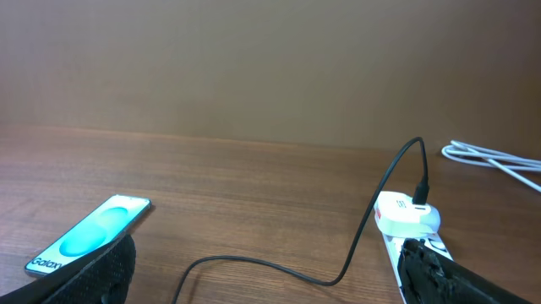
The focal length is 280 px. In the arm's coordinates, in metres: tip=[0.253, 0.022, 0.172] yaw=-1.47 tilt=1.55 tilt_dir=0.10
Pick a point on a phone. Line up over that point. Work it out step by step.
Phone: pixel (113, 216)
Spot straight below the gripper: below the picture
Error right in the picture: about -0.210 m
Error up in the picture: about 0.227 m
Picture right, in the arm's axes = (cos(yaw), sin(yaw)) = (cos(-1.47), sin(-1.47)) = (0.101, -0.995)
Picture up, in the arm's axes = (-sin(yaw), cos(yaw)) = (0.995, 0.101)
Move = error right * picture right + error up * picture up = -0.210 * (0.101, -0.995) + 0.227 * (0.995, 0.101) = (0.205, 0.232) m
New position = tip + move = (0.253, 0.022) + (0.205, 0.232) = (0.458, 0.254) m
Length of the move = sqrt(0.205^2 + 0.232^2) = 0.310 m
Lined up before the move (within 0.02 m)? 0.310 >= 0.02, so no
